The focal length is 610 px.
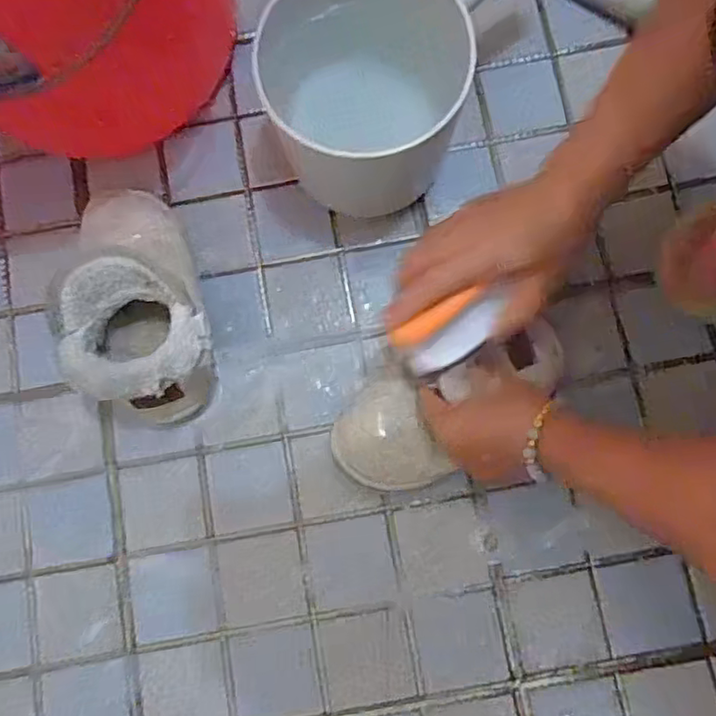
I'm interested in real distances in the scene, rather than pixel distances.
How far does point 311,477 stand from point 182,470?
109mm

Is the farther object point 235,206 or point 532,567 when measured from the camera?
point 235,206

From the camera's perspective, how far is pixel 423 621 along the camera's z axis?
1.610 ft

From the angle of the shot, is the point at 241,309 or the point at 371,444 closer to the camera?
the point at 371,444

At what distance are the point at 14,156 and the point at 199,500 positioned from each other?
0.348 m

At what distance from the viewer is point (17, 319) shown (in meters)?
0.538

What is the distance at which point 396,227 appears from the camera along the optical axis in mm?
546

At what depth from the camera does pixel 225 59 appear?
0.563 meters

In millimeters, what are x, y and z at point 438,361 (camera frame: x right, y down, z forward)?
(57, 3, 437)

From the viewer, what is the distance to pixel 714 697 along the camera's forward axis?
468 millimetres

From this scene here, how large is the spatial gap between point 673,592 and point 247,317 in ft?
1.352

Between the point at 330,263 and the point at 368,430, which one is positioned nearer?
the point at 368,430

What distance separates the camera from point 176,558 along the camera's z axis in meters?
0.503

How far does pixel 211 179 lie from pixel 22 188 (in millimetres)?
168

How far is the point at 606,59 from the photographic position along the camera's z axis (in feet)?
1.844

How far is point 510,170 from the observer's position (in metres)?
0.552

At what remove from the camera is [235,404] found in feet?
1.730

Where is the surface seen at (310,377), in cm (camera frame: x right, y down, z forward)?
(-4.1, 1.7, 53.1)

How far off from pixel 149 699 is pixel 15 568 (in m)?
0.152

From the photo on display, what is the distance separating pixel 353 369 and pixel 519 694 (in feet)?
0.946

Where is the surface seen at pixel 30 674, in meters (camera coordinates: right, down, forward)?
(-0.261, 0.252, 0.488)
